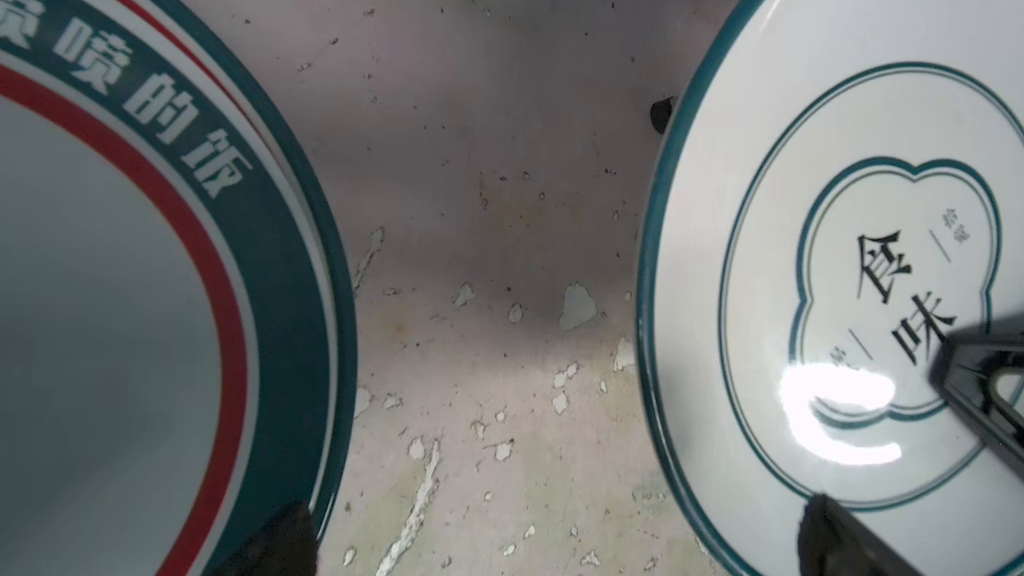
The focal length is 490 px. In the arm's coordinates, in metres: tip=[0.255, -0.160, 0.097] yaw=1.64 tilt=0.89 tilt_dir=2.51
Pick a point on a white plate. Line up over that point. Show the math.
White plate: at (927, 167)
Spot straight below the gripper: (396, 428)
Error right in the picture ≈ 0.101 m
Error up in the picture ≈ 0.071 m
Picture right, in the arm's axes = (cos(yaw), sin(yaw)) = (cos(1.64), sin(1.64)) = (-0.069, 0.998)
Picture up, in the arm's axes = (-sin(yaw), cos(yaw)) = (-0.998, -0.069)
Move = error right * picture right + error up * picture up = 0.101 * (-0.069, 0.998) + 0.071 * (-0.998, -0.069) = (-0.078, 0.096) m
Goal = tip + move = (0.255, -0.160) + (-0.078, 0.096) = (0.177, -0.064) m
Distance to move = sqrt((-0.078)^2 + 0.096^2) = 0.124 m
Lined up before moving (within 0.02 m)? 0.124 >= 0.02, so no
